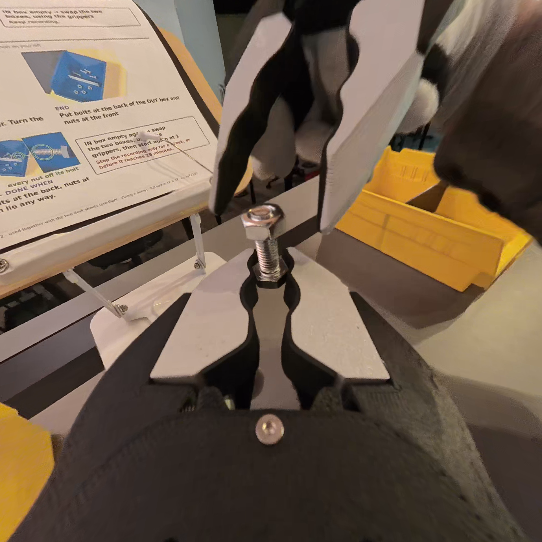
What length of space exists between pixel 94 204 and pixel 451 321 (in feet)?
1.40

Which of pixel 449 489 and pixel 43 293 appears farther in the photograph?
pixel 43 293

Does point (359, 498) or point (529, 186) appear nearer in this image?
point (359, 498)

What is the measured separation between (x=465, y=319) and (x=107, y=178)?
44.5 centimetres

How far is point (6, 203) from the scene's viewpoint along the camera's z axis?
0.627ft

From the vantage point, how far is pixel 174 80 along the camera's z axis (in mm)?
273

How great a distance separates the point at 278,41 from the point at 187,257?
0.39 metres

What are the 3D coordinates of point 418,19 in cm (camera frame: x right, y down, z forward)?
(4.9, -8.5, 7.6)

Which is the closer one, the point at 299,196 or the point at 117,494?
the point at 117,494

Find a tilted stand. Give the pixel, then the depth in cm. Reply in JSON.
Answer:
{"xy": [88, 117], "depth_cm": 22.9}

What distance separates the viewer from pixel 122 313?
0.33m

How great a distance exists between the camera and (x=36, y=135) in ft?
0.68

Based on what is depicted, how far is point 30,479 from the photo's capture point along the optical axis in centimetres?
18.4

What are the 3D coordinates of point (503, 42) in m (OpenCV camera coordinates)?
(0.126, -0.124, 0.123)

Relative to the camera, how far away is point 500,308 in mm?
299

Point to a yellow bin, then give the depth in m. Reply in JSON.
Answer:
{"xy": [425, 234], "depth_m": 0.317}

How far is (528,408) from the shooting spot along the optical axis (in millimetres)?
220

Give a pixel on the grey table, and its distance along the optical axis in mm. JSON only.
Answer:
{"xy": [439, 337], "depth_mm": 280}

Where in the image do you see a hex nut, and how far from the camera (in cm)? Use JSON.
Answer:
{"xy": [262, 224], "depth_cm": 8.6}

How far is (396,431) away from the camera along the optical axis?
5.2cm

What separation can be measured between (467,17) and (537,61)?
0.154 feet

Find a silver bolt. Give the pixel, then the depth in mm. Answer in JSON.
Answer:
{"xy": [266, 258], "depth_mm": 101}
